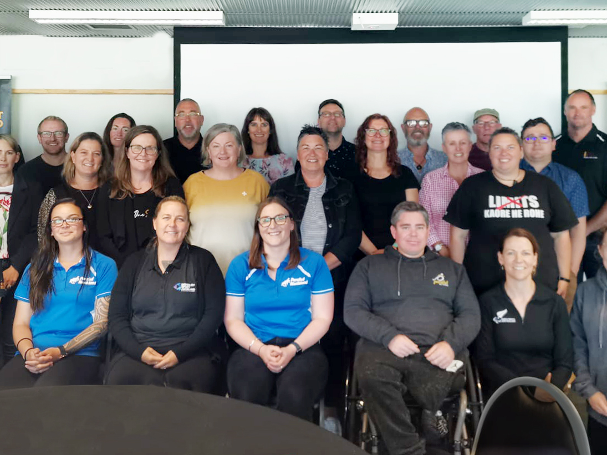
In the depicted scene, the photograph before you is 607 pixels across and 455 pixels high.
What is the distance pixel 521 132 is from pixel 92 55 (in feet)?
11.4

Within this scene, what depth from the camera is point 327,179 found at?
11.3 ft

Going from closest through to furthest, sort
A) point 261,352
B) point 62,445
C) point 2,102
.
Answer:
point 62,445
point 261,352
point 2,102

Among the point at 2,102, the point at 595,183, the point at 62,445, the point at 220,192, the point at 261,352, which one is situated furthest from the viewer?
the point at 2,102

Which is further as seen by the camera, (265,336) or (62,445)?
(265,336)

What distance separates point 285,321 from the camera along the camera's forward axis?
2.93 metres

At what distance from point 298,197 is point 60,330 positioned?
1.43 meters

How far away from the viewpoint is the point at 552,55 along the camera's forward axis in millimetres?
4735

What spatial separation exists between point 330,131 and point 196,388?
210 cm

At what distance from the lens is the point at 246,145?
13.5ft

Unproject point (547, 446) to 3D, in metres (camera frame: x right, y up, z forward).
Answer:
(0.37, -0.34, 0.96)

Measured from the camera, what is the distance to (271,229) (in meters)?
2.96

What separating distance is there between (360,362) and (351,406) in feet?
0.68

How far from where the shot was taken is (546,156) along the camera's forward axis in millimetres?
3772

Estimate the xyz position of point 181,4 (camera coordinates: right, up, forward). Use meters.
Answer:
(-0.84, 1.53, 4.14)

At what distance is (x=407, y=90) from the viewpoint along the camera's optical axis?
4768 millimetres

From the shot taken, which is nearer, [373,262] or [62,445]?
[62,445]

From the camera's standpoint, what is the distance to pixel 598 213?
410 centimetres

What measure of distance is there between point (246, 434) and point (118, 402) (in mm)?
290

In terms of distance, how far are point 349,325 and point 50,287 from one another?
1.46m

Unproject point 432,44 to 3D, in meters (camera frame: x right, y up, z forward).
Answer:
(0.99, 1.42, 4.77)

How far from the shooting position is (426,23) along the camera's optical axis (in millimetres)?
4693

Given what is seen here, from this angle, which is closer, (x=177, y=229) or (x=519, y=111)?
(x=177, y=229)
